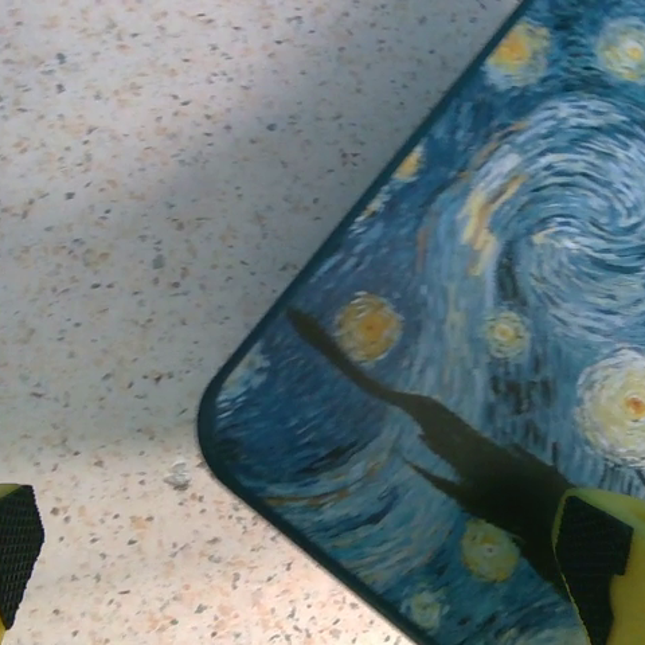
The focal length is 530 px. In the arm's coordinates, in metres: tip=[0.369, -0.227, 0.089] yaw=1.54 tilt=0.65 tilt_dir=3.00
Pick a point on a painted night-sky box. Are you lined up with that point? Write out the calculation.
Painted night-sky box: pixel (491, 346)
Where the gripper would land if it went straight down: (291, 510)
Offset right in the image ≈ 0.039 m
Offset up in the image ≈ 0.030 m
Image right, in the arm's axes = (cos(yaw), sin(yaw)) = (cos(1.54), sin(1.54)) = (0.031, 1.000)
Image up, in the arm's axes = (-sin(yaw), cos(yaw)) = (-1.000, 0.031)
Move = offset right × image right + offset up × image up = 0.039 × (0.031, 1.000) + 0.030 × (-1.000, 0.031) = (-0.029, 0.040) m
New position = tip + move = (0.369, -0.227) + (-0.029, 0.040) = (0.340, -0.187) m
Length of the move = √((-0.029)² + 0.040²) = 0.049 m
Lined up (within 0.02 m)? 0.049 ≥ 0.02, so no
